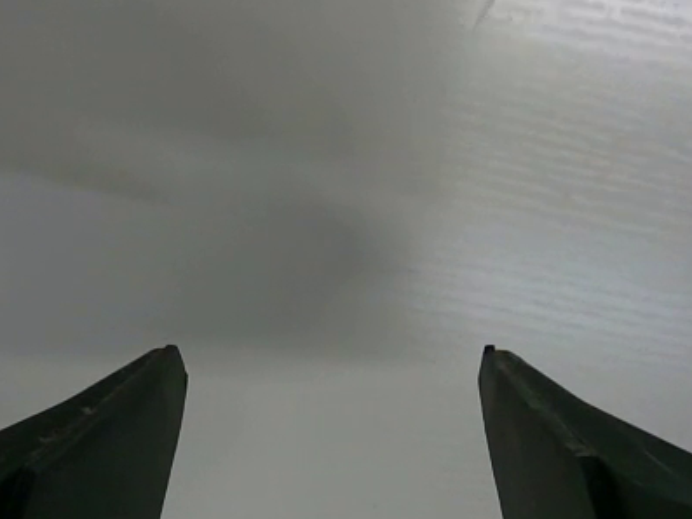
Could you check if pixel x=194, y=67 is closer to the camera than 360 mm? yes
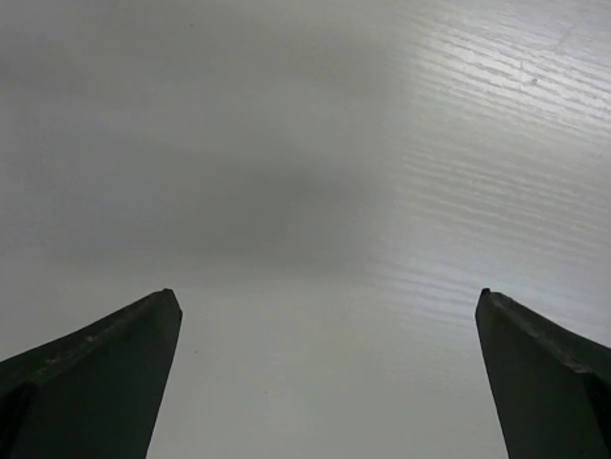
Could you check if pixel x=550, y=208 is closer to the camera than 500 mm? yes
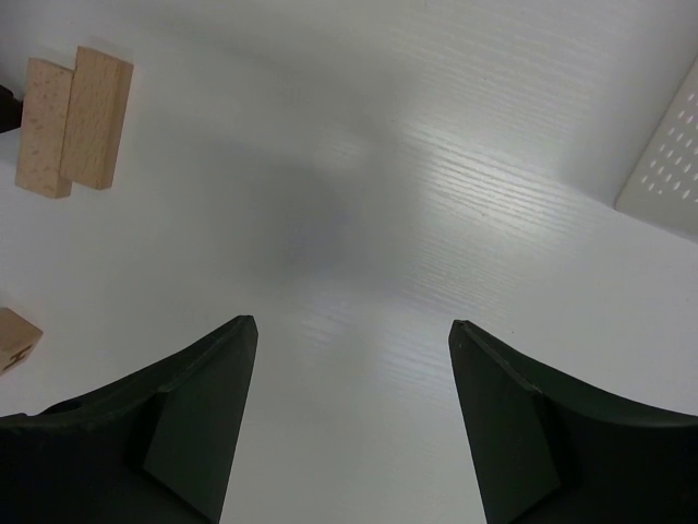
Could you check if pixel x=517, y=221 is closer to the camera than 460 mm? yes
